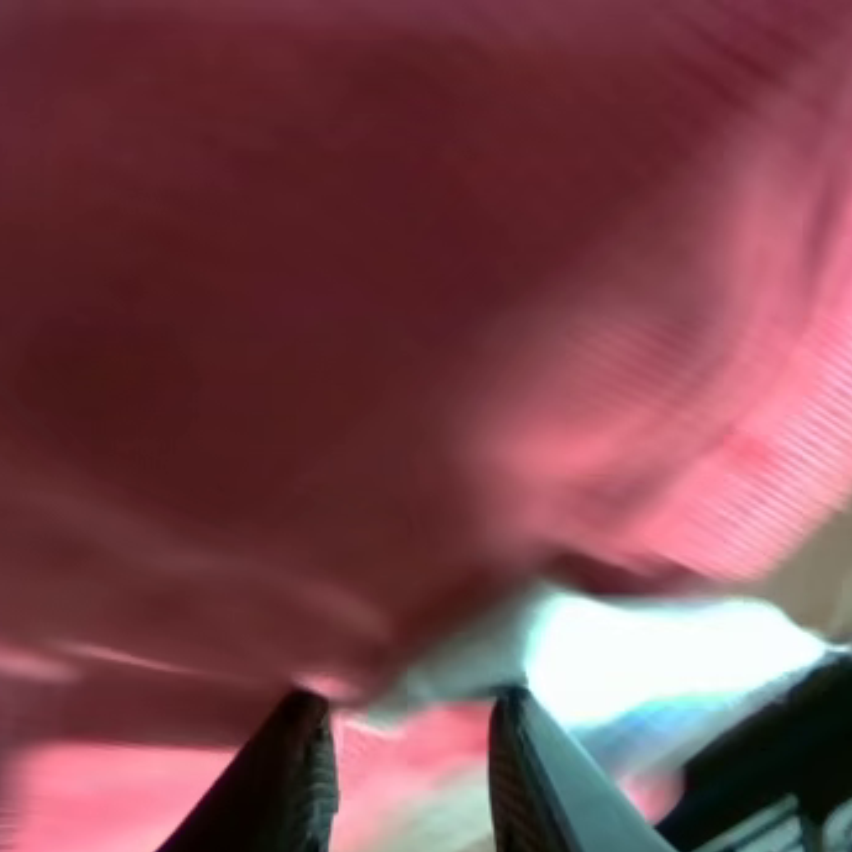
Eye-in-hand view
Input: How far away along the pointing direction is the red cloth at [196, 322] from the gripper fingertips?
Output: 2.8 cm
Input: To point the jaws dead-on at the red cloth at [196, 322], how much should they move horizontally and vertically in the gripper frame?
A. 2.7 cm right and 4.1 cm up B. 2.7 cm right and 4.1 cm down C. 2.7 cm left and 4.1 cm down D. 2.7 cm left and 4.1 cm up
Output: D
